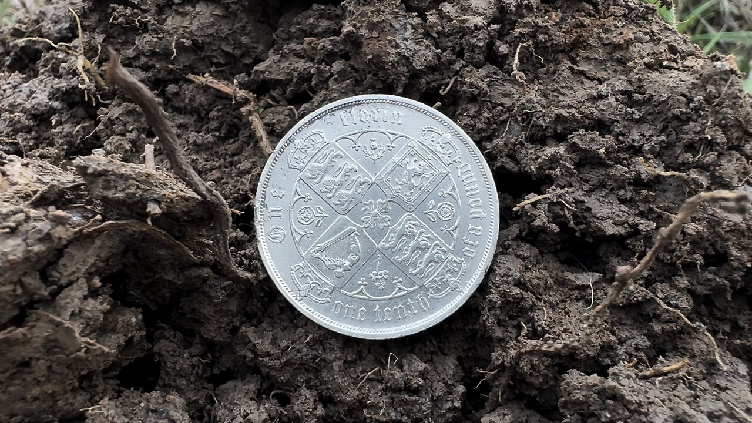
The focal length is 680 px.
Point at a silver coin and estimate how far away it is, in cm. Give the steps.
Pixel: (378, 217)
Opposite edges: (278, 144), (474, 286)
Apparent size = √((474 - 278)² + (286 - 144)²) = 242 px
True size ≈ 3.1 cm
Distance = focal length · true size / apparent size = 680 · 3.1 / 242 = 8.7 cm
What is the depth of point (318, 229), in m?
0.09
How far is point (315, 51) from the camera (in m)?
0.09
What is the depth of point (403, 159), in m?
0.09
